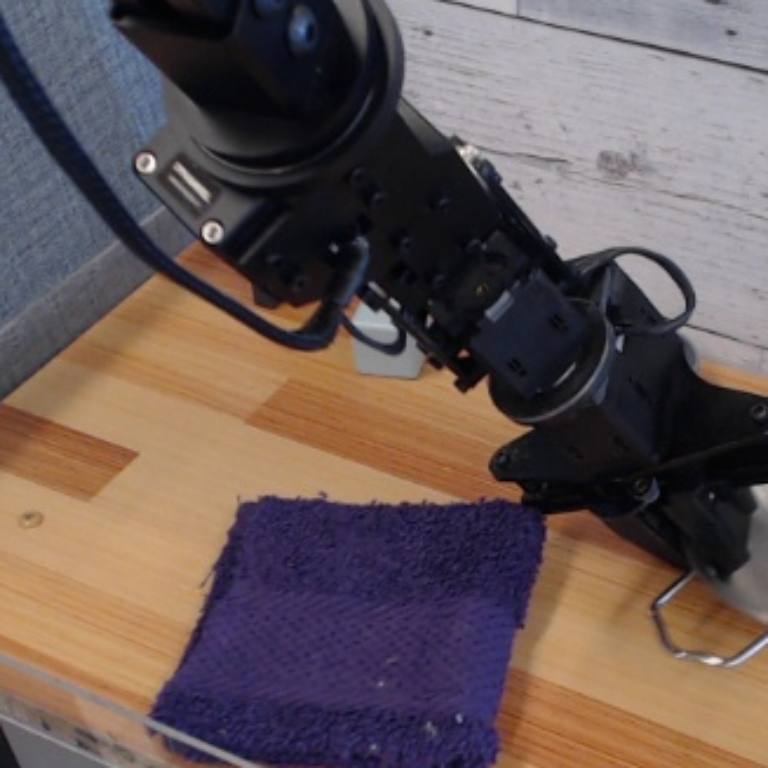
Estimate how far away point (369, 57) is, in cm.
26.8
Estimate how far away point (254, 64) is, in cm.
24.7
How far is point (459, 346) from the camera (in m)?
0.384
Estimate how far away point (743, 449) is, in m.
0.431
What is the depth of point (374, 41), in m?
0.269
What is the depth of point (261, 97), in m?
0.261
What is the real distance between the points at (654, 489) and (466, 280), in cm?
10.1
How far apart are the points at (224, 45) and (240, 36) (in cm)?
0.5
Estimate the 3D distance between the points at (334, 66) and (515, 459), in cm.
19.8
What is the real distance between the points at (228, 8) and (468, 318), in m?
0.139
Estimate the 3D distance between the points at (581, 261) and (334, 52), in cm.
15.5
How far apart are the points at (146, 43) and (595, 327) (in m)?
0.166
